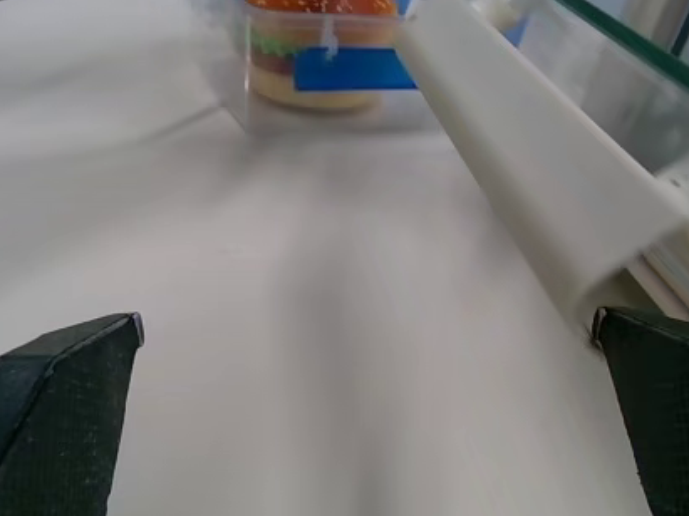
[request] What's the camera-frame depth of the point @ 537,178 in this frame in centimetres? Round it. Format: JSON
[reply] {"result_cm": 13}
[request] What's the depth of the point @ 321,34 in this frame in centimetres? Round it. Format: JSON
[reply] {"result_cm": 33}
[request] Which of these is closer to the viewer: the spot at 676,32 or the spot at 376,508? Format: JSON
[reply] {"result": "spot at 376,508"}
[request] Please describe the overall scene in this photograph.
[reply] A white surface fills most of the view, with a dark gripper finger visible at each side. At the top, a burger-like item with a sesame-seed bun appears behind clear plastic with a blue strip across it. On the right, a long white object with a curved edge slants across the view beside a clear, glass-like panel with a green edge.
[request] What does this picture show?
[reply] The picture shows a close view of a white surface between two dark gripper fingers, with a burger-like item in clear plastic at the top and a long white object slanting along the right side.
